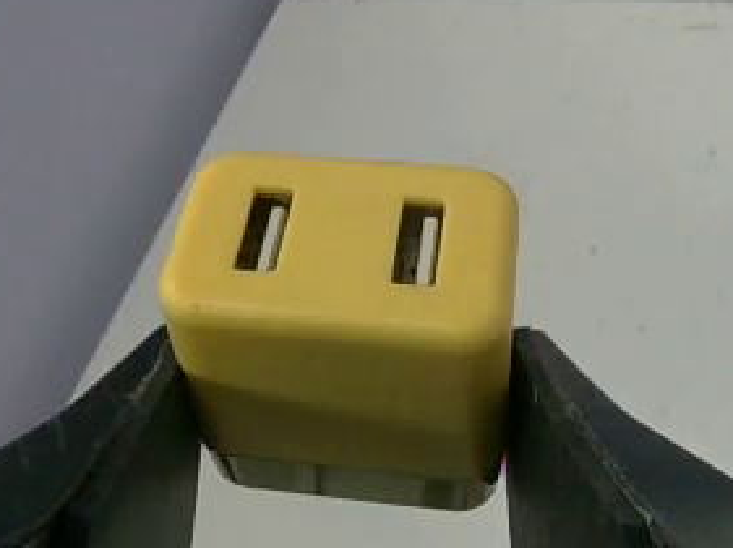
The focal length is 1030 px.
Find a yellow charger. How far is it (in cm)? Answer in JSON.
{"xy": [337, 293], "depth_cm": 11.3}
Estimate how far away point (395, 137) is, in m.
0.694
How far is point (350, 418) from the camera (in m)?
0.125
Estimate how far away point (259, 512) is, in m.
0.610
